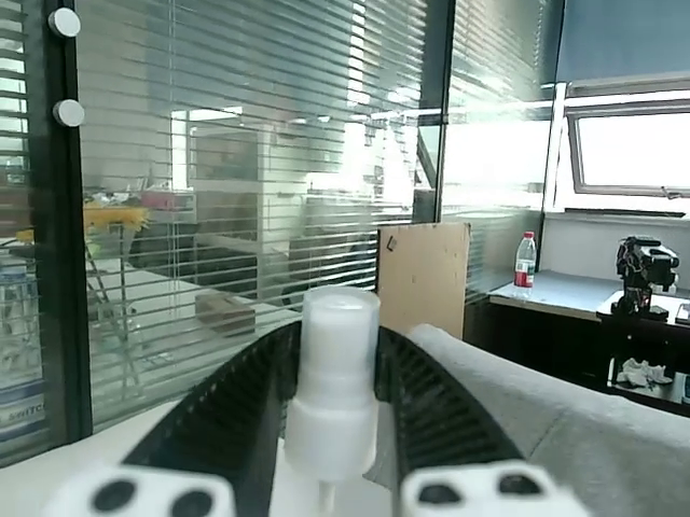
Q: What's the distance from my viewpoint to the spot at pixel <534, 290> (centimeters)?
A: About 161.5 cm
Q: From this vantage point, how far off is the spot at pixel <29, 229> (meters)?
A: About 0.588 m
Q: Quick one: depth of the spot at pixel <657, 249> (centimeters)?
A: About 116.3 cm
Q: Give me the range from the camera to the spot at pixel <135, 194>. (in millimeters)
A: About 681 mm
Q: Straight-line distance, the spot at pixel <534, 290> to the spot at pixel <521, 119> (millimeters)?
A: About 564 mm
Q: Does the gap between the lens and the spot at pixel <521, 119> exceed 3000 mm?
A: No
